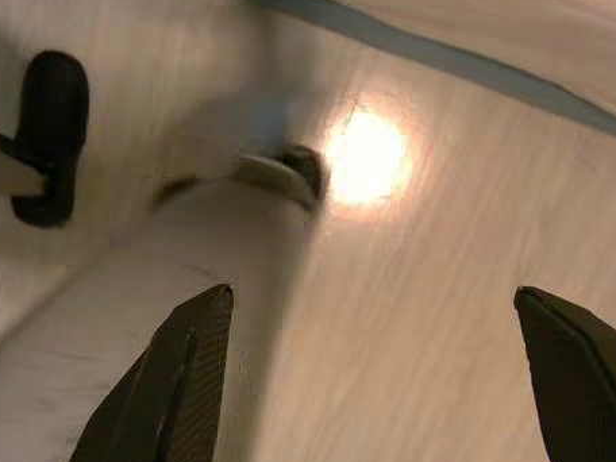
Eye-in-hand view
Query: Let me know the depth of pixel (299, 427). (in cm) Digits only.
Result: 64.5
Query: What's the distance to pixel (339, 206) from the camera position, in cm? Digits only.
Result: 57.2
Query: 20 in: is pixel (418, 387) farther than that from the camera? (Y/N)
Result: Y.
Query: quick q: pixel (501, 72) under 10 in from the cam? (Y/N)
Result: N.
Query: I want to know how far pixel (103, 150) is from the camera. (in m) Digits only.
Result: 0.565
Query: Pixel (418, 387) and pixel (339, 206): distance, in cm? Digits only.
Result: 23.3
